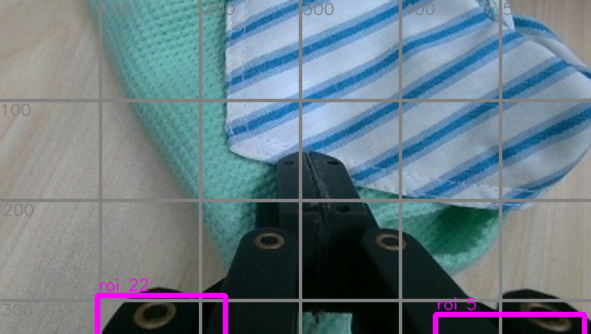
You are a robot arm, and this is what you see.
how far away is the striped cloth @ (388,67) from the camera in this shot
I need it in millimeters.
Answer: Its depth is about 111 millimeters.
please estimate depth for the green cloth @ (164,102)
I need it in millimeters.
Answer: 94 millimeters from the camera.
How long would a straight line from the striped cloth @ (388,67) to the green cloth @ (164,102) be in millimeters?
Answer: Somewhere around 66 millimeters.
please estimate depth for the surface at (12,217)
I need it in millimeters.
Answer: It's roughly 102 millimeters from the lens.
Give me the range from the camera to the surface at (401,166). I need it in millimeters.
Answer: The depth is 102 millimeters.
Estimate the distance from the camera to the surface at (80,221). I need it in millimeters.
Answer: Approximately 106 millimeters.
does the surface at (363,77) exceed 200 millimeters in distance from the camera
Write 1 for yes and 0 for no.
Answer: 0
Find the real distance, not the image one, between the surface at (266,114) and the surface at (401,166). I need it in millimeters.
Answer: About 40 millimeters.
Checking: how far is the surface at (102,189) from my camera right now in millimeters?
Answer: The surface at (102,189) sits about 110 millimeters away.
